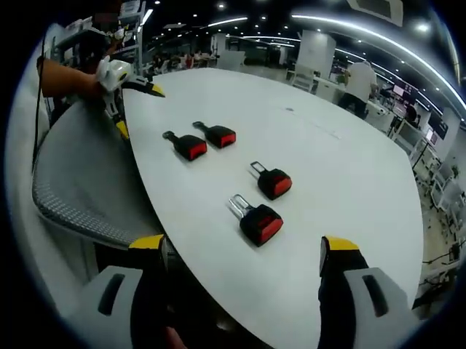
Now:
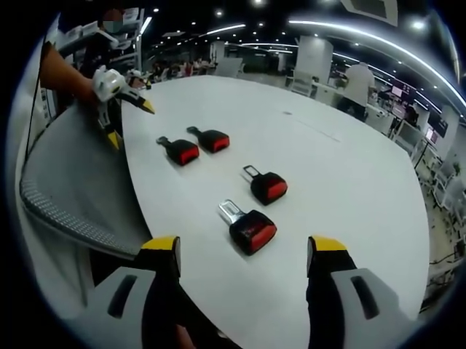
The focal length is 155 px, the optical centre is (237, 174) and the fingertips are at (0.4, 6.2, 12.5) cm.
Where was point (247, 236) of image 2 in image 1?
[257, 229]
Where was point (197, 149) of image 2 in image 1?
[205, 145]
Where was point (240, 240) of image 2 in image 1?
[250, 232]
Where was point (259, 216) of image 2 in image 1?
[267, 210]
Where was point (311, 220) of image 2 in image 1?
[314, 215]
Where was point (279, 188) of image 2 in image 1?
[284, 184]
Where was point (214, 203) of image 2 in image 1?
[224, 197]
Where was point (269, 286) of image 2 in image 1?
[277, 275]
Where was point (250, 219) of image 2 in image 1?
[259, 213]
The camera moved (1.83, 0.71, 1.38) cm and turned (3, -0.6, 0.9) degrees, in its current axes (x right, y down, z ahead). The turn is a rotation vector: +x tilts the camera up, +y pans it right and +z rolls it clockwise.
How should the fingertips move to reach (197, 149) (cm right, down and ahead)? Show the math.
Same point in image 1: (205, 145)
Lens distortion: small
With the camera's turn undone = (205, 145) rotated by (-3, 0.6, -0.9) degrees = (207, 154)
Parallax in x = 207 - 197 = 10 px
Pixels from centre = 207 - 237 = -30 px
Depth = (focal length * move right - pixels from centre * move ahead) / parallax = (155 * 1.83 - (-30) * 1.38) / 10 = (283.65 - (-41.4)) / 10 = 325.05 / 10 = 32.5 cm
Right of the camera ~ -8.6 cm
Down from the camera ~ -5.3 cm
From the fingertips = (right, down, depth) - fingertips = (-8.6, -5.3, 32.5) - (0.4, 6.2, 12.5) = (-9.0, -11.5, 20.0) cm
Between the fingers? no
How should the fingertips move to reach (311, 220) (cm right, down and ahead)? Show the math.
Same point in image 1: (314, 215)
Lens distortion: too large to triangulate
Depth ~ 23.4 cm
Right of the camera ~ 12.6 cm
Down from the camera ~ 8.0 cm
From the fingertips = (right, down, depth) - fingertips = (12.6, 8.0, 23.4) - (0.4, 6.2, 12.5) = (12.2, 1.8, 10.9) cm
Between the fingers? no
